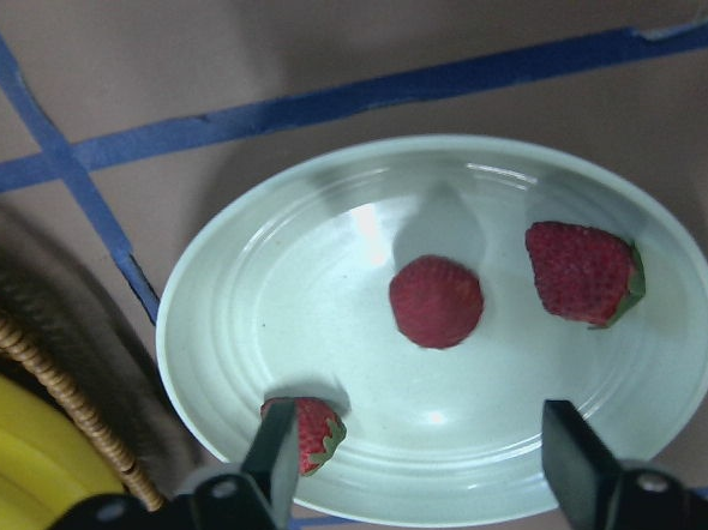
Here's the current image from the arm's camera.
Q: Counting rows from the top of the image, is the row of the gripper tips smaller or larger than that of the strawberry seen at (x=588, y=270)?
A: larger
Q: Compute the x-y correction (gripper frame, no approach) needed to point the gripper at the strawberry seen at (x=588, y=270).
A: 0.050 m to the right, 0.041 m up
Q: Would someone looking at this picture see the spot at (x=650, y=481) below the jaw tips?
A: yes
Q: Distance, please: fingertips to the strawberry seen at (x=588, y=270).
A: roughly 0.067 m
